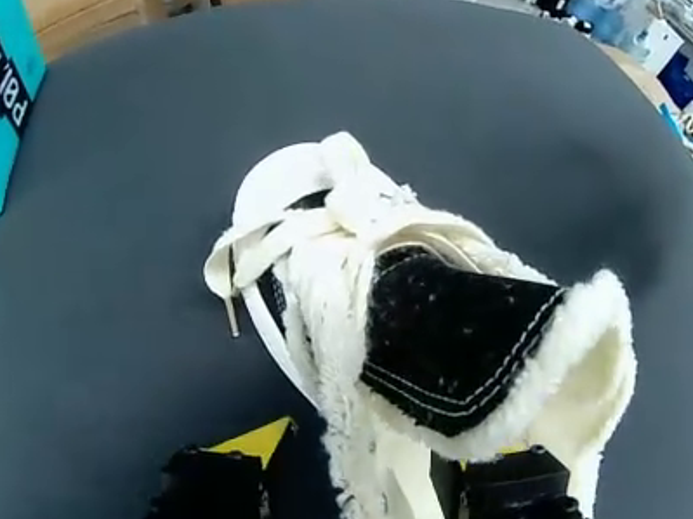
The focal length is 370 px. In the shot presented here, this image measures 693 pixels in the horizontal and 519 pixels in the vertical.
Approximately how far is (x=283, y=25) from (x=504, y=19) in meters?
0.316

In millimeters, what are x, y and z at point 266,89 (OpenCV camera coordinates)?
(-63, -134, 262)

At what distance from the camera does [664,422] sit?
16.9cm

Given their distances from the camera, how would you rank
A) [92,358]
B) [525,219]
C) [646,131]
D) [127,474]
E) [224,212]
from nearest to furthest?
[127,474], [92,358], [224,212], [525,219], [646,131]

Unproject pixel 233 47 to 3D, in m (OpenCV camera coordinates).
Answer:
(-0.107, -0.199, 0.291)

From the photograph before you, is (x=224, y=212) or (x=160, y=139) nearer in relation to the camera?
(x=224, y=212)

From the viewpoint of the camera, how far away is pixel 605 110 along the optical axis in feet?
1.097

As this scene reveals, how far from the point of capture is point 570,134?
0.289 m

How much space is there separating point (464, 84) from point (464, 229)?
0.812ft

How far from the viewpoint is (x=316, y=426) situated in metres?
0.157

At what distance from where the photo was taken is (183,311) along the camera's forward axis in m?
0.176

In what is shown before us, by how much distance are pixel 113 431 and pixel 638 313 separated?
345 mm

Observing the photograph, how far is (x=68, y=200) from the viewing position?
0.200 m

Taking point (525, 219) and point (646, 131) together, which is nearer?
point (525, 219)

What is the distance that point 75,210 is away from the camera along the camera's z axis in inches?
7.75

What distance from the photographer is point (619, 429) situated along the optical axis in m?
0.167

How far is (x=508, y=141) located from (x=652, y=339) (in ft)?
0.635
